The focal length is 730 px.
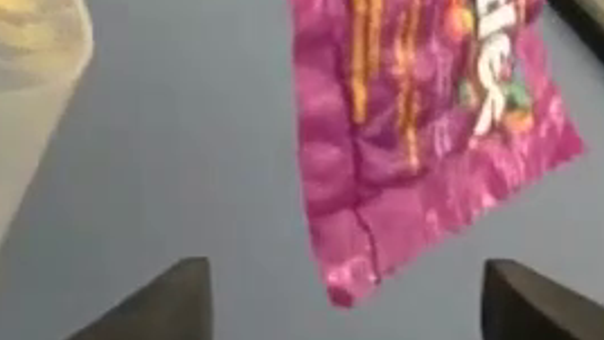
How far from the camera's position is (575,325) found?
0.275 ft

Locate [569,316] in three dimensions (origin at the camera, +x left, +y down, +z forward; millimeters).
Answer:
(-31, 17, 86)

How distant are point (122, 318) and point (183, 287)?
0.012 meters

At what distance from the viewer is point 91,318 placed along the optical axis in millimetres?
196

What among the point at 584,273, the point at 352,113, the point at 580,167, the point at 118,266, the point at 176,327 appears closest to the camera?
the point at 176,327

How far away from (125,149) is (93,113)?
19mm

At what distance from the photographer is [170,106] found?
0.886 feet

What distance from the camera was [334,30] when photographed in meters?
0.104

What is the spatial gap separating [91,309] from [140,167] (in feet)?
0.195

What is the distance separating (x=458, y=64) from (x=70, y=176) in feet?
0.490

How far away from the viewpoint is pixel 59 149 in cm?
23.3

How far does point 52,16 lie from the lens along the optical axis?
0.166 meters

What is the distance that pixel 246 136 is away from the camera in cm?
27.7

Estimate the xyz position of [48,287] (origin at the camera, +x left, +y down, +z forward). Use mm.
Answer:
(69, 32, 197)

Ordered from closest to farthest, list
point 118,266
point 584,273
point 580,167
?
1. point 118,266
2. point 584,273
3. point 580,167

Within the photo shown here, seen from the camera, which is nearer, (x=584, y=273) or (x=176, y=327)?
(x=176, y=327)

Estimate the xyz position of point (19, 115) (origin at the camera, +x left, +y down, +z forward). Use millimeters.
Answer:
(52, -10, 132)

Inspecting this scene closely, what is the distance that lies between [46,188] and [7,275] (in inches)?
1.36

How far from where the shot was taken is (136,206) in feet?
0.754

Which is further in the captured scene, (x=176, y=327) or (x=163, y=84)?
(x=163, y=84)

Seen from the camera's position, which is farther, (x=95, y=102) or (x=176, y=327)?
(x=95, y=102)

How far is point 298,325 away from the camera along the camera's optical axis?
0.224 metres
